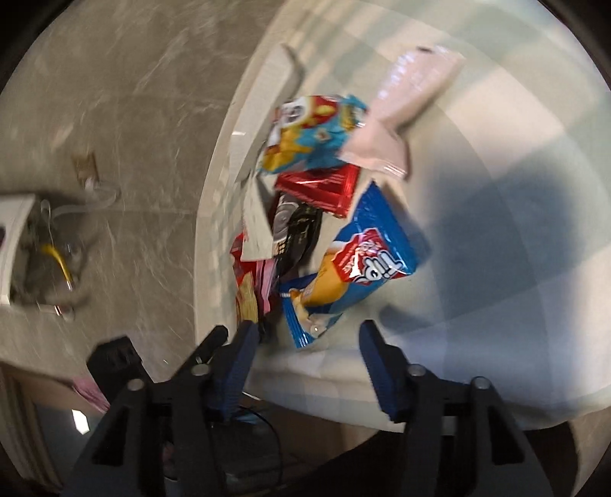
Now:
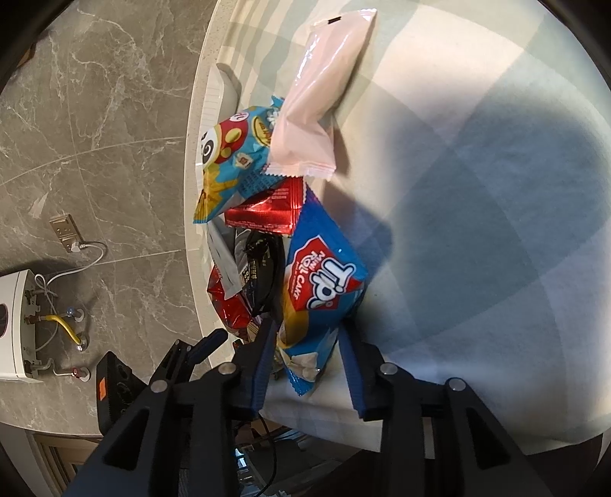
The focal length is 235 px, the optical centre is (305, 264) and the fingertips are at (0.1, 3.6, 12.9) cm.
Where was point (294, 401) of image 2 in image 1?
[294, 374]
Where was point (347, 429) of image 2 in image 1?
[345, 405]
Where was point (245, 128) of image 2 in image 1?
[336, 109]
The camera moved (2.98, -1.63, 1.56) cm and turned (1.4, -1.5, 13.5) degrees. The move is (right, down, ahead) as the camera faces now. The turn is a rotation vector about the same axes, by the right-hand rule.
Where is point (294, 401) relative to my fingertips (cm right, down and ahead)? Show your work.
Same point in image 1: (294, 374)
Lens distortion: too large to triangulate
Depth ~ 20.1 cm
Right of the camera ~ -1.1 cm
Down from the camera ~ 13.4 cm
Offset = (right, down, depth) - fingertips = (-1.1, 13.4, 20.1) - (0.1, 3.6, 12.9) = (-1.2, 9.8, 7.2) cm
Would the fingertips close on that exact spot? no
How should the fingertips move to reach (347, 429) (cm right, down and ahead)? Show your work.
Same point in image 1: (345, 405)
Lens distortion: too large to triangulate
Depth ~ 13.4 cm
Right of the camera ~ 3.0 cm
Down from the camera ~ 11.6 cm
Offset = (right, down, depth) - fingertips = (3.0, 11.6, 13.4) - (0.1, 3.6, 12.9) = (2.9, 8.0, 0.5) cm
Would the fingertips close on that exact spot? no
